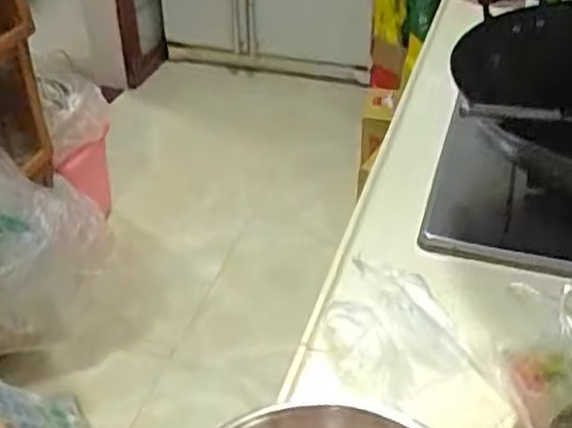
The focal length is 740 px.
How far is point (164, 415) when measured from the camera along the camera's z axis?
5.743 feet

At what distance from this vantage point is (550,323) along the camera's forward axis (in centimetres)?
69.8

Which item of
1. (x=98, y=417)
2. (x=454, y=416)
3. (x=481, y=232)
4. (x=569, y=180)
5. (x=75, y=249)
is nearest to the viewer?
(x=454, y=416)

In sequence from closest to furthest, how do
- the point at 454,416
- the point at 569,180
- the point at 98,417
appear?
the point at 454,416 < the point at 569,180 < the point at 98,417

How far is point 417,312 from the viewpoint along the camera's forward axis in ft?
2.454

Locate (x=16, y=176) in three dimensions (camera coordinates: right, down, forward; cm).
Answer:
(-55.6, -7.7, 153.6)

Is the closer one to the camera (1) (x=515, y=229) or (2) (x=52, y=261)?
(1) (x=515, y=229)

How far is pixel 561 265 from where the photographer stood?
2.939 feet

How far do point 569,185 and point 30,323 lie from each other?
1.131 m

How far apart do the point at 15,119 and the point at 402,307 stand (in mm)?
1315

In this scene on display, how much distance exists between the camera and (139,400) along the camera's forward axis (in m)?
1.762

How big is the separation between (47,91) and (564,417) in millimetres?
1749

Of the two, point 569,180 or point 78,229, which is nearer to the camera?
point 569,180

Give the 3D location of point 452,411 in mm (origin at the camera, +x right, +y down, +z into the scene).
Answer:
(151, 180, 676)

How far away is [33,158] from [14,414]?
0.671 m

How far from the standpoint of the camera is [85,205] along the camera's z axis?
1.615 m

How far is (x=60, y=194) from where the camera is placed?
1.596m

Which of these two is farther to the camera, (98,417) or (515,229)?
(98,417)

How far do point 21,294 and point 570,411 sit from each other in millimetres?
1183

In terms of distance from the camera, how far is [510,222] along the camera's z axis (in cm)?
98.5

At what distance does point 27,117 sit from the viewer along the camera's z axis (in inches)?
70.53

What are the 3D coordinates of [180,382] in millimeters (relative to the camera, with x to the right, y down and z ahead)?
(-247, 397, 1749)

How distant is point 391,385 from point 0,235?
100.5 centimetres
